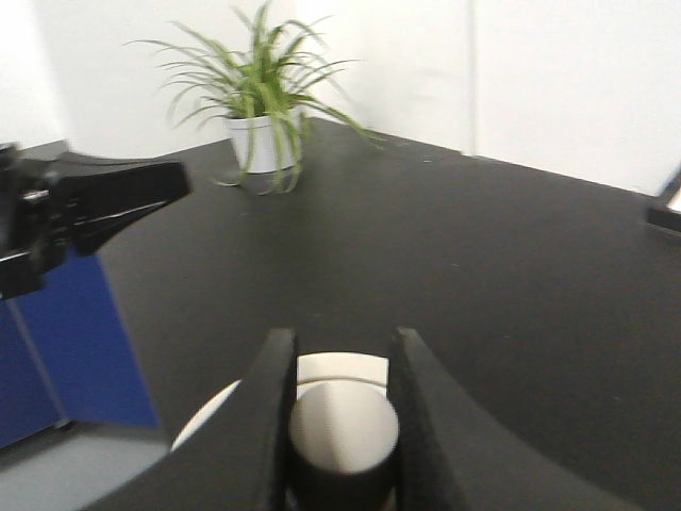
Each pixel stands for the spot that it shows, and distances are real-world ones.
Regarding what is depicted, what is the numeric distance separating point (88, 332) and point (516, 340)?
1154 millimetres

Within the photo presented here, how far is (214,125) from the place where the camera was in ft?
4.973

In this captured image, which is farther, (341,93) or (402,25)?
(341,93)

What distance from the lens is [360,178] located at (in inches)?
42.64

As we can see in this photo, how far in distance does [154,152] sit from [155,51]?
0.264 meters

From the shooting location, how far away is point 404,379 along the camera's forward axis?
0.101 meters

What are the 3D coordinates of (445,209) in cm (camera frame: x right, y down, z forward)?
(17.1, -4.5, 88.3)

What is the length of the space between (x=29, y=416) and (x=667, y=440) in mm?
1613

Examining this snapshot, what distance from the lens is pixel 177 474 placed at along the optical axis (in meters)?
0.071

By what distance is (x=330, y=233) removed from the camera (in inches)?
33.72

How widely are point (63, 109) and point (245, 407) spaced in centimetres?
145.4

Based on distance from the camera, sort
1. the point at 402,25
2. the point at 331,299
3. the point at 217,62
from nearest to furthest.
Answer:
1. the point at 331,299
2. the point at 402,25
3. the point at 217,62

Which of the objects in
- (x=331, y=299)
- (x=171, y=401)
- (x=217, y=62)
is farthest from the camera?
(x=217, y=62)

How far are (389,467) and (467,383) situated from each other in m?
0.430

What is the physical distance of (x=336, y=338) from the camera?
23.31 inches

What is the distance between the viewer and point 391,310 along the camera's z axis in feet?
2.059

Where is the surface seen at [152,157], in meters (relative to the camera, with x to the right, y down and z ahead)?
(-0.527, -0.217, 1.457)

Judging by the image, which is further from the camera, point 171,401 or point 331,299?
point 331,299

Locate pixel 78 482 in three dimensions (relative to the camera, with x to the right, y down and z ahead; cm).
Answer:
(-71.4, 66.6, 141.8)

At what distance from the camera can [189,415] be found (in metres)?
0.513

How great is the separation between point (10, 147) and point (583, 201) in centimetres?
77.2

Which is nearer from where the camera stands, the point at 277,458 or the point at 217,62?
the point at 277,458

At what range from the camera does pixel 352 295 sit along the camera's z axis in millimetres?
673
